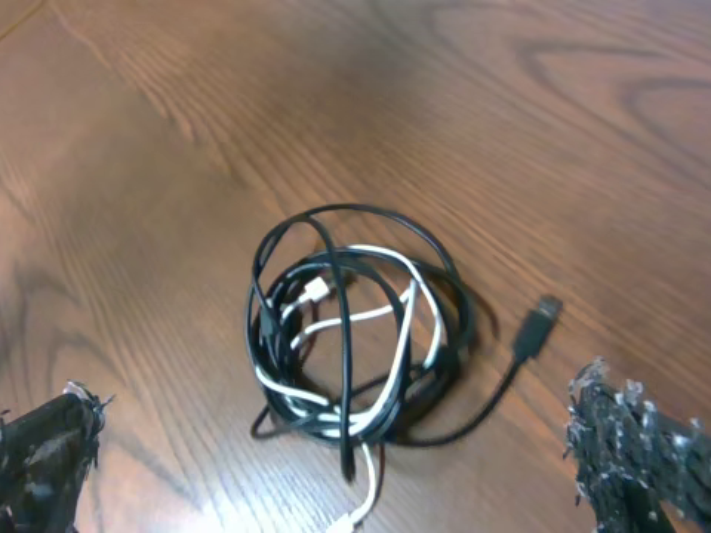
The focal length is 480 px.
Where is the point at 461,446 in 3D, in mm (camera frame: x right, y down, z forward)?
(63, 107, 291)

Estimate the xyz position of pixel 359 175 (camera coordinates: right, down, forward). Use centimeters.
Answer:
(0.2, -7.6, 40.2)

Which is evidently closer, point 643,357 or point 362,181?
point 643,357

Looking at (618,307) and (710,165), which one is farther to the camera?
(710,165)

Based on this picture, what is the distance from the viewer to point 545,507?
10.53 inches

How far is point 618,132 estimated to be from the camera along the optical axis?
1.169 ft

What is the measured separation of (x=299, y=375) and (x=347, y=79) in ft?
0.929

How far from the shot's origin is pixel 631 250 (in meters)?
0.317

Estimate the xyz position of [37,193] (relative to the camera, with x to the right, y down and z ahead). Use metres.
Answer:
(-0.359, -0.083, 0.515)

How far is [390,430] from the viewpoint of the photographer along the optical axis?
30.5cm

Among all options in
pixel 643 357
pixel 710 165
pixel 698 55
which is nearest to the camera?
pixel 643 357

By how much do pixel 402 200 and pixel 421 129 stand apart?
0.071 metres

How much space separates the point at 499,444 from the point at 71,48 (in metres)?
0.725

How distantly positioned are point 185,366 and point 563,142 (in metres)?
0.331

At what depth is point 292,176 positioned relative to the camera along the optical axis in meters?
0.421

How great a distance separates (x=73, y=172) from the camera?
1.684 feet

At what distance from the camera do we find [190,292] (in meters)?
0.396

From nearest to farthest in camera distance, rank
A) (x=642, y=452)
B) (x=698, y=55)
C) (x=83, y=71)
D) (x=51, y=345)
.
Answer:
(x=642, y=452) < (x=698, y=55) < (x=51, y=345) < (x=83, y=71)

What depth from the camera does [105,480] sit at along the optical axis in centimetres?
34.1

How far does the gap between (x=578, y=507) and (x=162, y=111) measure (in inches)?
20.25

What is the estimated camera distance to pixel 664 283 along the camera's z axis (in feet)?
0.994

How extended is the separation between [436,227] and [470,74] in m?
0.152

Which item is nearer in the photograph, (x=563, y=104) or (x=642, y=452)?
(x=642, y=452)
